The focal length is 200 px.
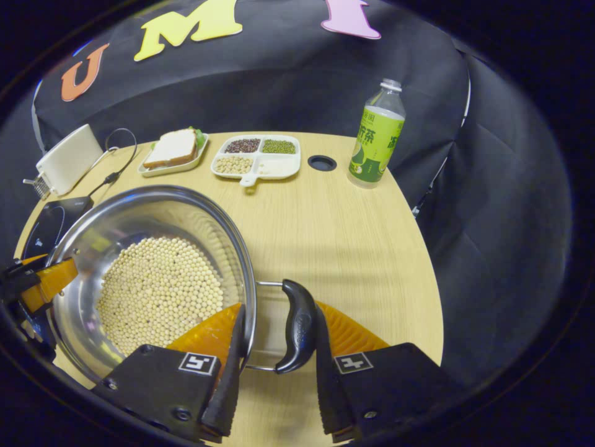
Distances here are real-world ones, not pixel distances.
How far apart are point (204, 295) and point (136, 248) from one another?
12.5 cm

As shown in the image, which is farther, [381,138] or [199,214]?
[381,138]

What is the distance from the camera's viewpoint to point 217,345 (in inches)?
2.98

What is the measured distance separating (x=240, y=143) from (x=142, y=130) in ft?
1.417

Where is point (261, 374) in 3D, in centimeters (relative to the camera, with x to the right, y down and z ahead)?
(-2.9, 16.5, 13.9)

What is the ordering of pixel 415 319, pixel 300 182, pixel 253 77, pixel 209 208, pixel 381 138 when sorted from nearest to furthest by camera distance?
pixel 209 208
pixel 415 319
pixel 381 138
pixel 300 182
pixel 253 77

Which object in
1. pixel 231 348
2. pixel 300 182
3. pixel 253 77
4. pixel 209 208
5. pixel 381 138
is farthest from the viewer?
pixel 253 77

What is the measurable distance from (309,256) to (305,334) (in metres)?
0.138

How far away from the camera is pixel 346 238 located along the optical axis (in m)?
0.255

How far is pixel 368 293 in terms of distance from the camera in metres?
0.207

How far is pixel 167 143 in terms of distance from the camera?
336mm

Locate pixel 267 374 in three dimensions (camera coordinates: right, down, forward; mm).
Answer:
(-23, 165, 140)

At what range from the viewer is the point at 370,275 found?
0.222 metres

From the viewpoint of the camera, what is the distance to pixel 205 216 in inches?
6.67

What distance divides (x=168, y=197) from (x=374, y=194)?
30.1 cm

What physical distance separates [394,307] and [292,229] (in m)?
0.170

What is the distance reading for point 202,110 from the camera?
18.13 inches

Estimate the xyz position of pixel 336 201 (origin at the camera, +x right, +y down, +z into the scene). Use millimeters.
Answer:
(60, -38, 298)

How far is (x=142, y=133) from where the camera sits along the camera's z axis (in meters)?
0.453

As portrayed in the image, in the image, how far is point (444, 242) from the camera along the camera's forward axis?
609 millimetres

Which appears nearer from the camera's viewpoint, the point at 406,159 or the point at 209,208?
the point at 209,208

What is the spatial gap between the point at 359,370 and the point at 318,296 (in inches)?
5.92
